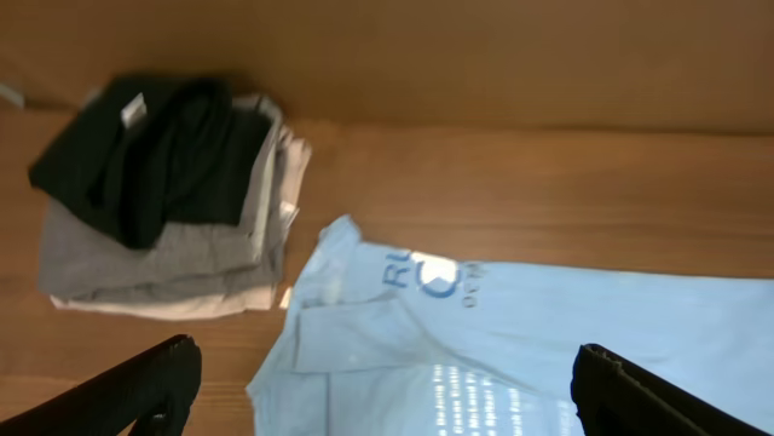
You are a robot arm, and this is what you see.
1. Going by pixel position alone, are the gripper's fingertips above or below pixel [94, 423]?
In the photo, the gripper's fingertips are above pixel [94, 423].
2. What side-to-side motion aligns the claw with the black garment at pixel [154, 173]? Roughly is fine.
To line the gripper up with the black garment at pixel [154, 173], it needs to move 0.25 metres to the left.
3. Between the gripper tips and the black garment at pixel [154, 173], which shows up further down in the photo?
In the photo, the gripper tips appear further down.
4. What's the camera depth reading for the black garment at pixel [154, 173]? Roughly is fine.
The black garment at pixel [154, 173] lies at roughly 0.41 metres from the camera.
